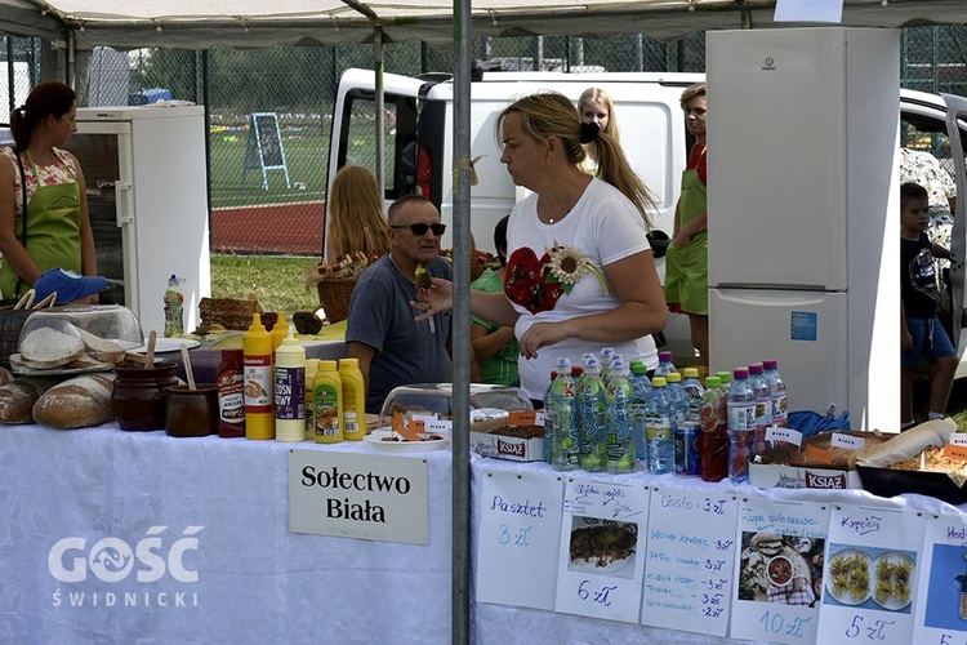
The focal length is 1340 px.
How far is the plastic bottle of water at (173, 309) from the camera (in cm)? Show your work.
Endpoints: (173, 274), (174, 337)
Actual span ≈ 26.4 cm
Apparent span = sqrt((174 - 173)^2 + (337 - 274)^2) = 63 px
Depth = focal length * actual span / apparent span = 1340 * 26.4 / 63 = 561.5 cm
